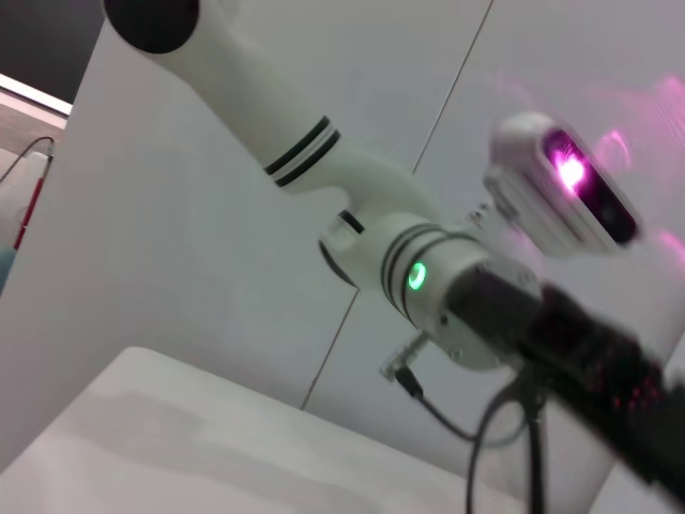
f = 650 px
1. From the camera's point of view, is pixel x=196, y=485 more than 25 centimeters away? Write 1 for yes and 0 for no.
1
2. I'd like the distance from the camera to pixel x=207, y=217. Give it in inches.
27.9 inches
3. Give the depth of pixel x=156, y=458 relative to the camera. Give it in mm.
531 millimeters
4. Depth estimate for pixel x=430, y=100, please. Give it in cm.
68.9 centimeters
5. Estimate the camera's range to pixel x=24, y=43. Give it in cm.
254.2 centimeters
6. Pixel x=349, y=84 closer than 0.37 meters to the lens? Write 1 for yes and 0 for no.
0
